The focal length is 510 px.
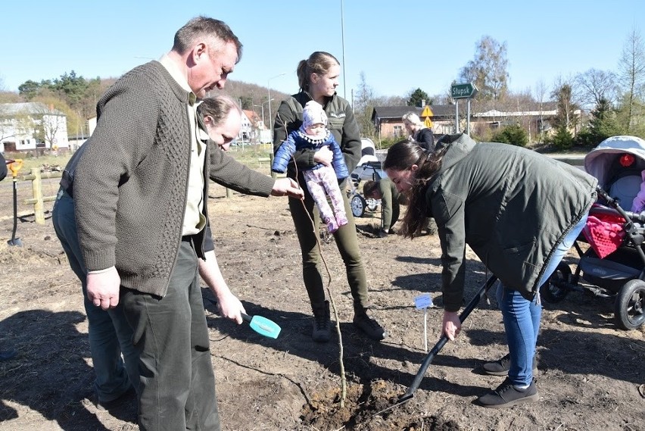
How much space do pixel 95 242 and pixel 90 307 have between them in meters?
1.43

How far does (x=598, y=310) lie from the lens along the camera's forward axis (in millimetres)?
4383

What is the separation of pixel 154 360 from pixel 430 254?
516cm

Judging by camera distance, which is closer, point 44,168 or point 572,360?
point 572,360

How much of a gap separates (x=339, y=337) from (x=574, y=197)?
4.97 ft

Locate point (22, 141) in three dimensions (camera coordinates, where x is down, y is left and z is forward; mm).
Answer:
(-10013, 40511, 68812)

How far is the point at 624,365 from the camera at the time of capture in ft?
11.1

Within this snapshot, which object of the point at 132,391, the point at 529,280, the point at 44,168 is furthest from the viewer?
the point at 44,168

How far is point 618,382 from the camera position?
3176 mm

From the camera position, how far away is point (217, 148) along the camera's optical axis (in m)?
2.57

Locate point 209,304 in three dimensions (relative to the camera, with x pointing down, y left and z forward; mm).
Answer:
(858, 1087, 4898)

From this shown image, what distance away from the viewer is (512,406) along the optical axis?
2.95 metres

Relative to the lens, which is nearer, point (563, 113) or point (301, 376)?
point (301, 376)

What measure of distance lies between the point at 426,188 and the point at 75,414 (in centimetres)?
241

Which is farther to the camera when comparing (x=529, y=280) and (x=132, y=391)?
(x=132, y=391)

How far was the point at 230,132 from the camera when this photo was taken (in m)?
2.67

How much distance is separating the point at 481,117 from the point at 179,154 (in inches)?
1887

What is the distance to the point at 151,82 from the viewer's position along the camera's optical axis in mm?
1804

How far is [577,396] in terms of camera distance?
3033 millimetres

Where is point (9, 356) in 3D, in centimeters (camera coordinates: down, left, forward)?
(103, 228, 371)

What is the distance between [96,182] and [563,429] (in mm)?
2617

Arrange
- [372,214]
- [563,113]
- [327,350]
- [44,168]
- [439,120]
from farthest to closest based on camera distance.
[439,120], [563,113], [44,168], [372,214], [327,350]

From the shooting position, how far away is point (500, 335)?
391 cm
